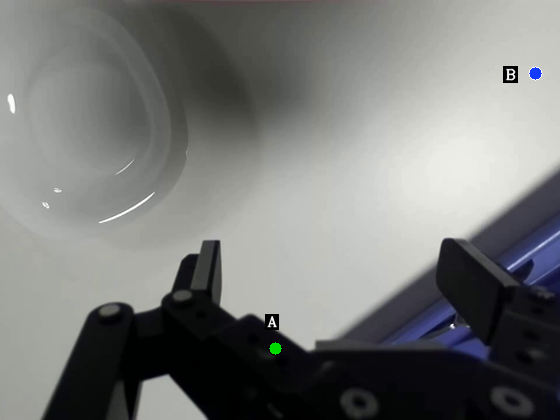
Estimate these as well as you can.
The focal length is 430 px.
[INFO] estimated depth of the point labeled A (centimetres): 9.0
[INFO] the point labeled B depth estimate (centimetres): 32.9
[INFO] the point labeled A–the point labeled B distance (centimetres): 33.2
